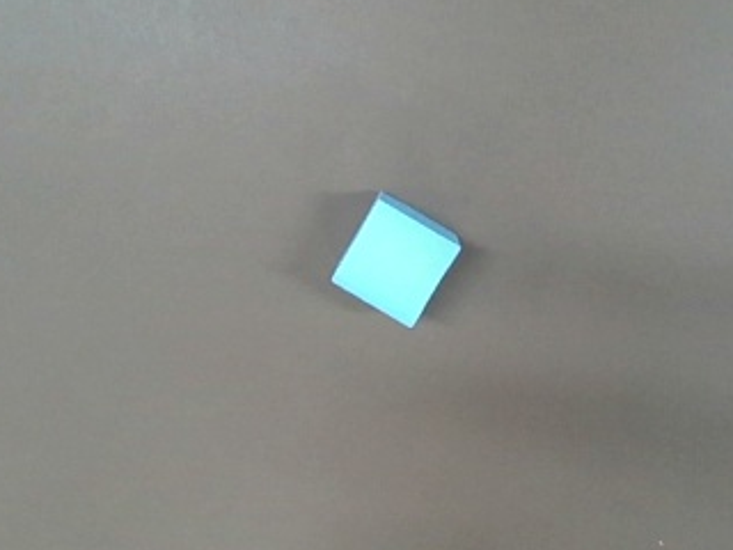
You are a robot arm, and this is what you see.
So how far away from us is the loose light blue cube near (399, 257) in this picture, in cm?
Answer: 55.8 cm
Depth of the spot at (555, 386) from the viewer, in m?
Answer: 0.628 m
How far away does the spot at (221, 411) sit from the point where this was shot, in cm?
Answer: 64.1 cm
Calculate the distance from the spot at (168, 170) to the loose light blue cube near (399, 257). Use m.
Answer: 0.176 m
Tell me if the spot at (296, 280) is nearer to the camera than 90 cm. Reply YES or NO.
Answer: YES
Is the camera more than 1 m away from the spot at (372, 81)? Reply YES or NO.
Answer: NO
